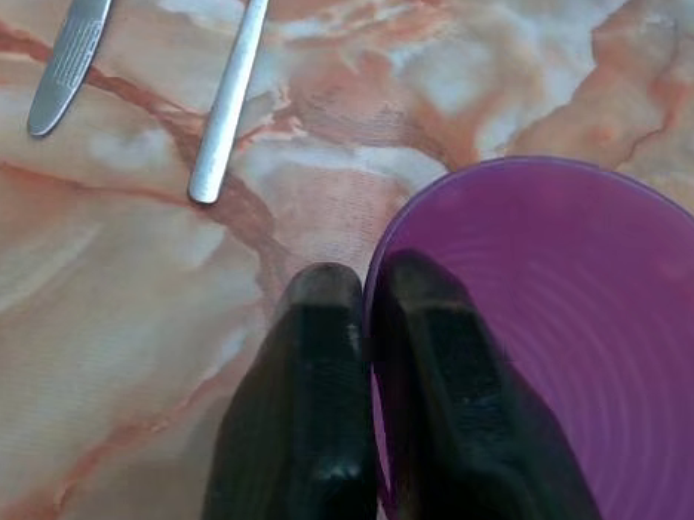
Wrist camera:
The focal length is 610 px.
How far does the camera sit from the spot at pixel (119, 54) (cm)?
around 19.0cm
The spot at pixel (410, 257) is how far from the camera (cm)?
around 8.8cm
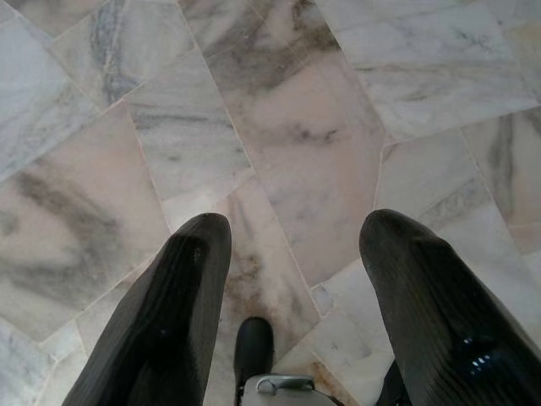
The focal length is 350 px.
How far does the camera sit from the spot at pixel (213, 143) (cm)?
around 77.1cm
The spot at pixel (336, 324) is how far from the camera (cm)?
around 69.7cm
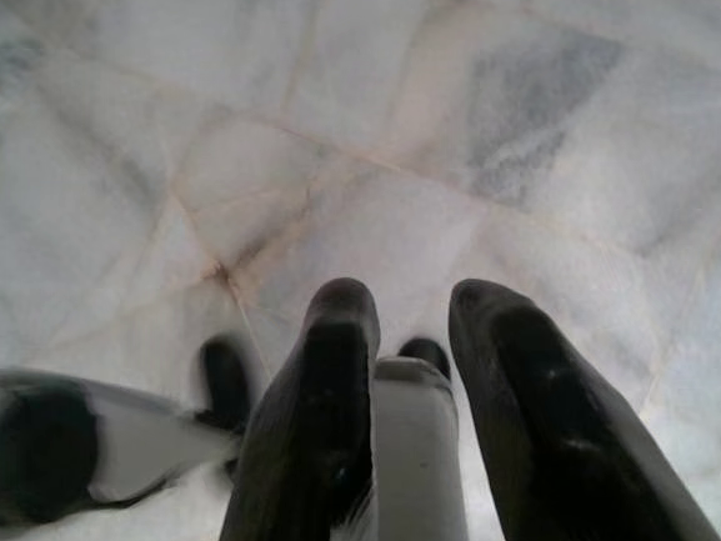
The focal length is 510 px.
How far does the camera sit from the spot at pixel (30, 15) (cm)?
around 87.9cm
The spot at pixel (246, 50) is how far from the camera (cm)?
around 74.3cm
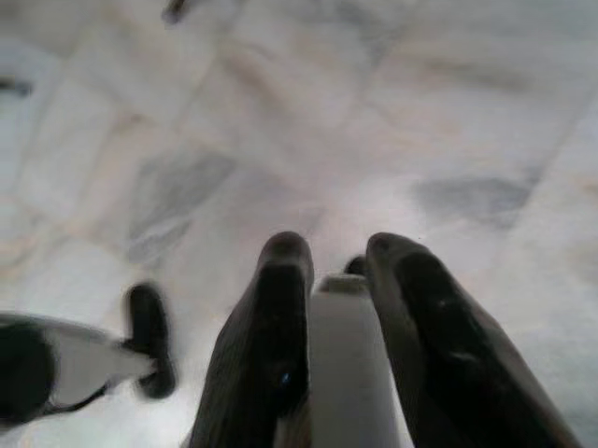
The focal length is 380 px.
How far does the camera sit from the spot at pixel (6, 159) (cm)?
around 82.5cm
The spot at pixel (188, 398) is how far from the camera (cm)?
around 65.2cm
